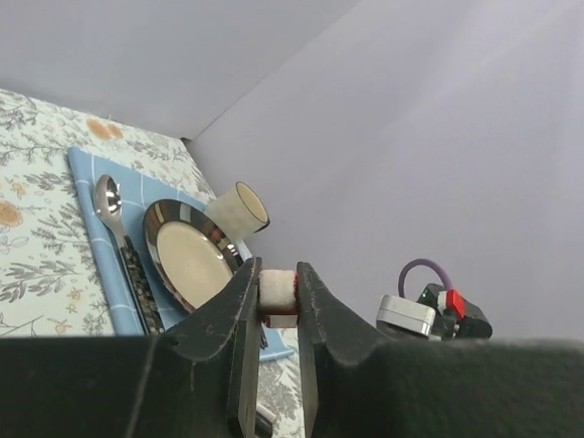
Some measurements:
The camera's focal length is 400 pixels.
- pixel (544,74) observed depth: 26.4 inches
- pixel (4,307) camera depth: 12.2 inches
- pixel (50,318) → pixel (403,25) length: 29.2 inches
